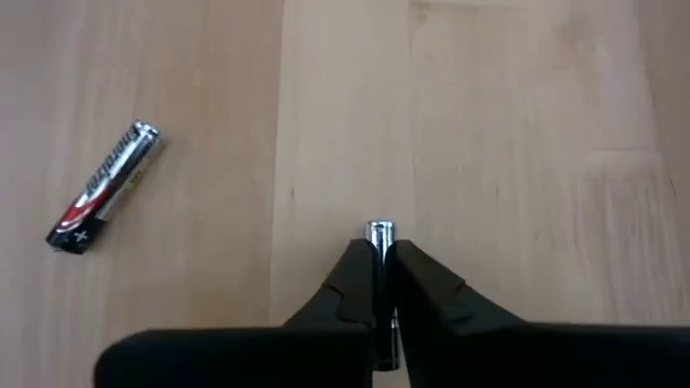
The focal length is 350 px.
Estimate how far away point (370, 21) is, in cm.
11.3
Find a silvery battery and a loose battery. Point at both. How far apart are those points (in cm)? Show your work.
Silvery battery: at (381, 233), depth ≈ 9.9 cm
Loose battery: at (102, 188), depth ≈ 9.7 cm
Gap across the image ≈ 7.9 cm
Depth gap = 9.9 − 9.7 = 0.2 cm
Distance = √(gap across the image² + depth gap²) = √(7.9² + 0.2²) = 7.9 cm
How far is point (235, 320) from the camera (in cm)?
9.4
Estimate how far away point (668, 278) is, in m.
0.11
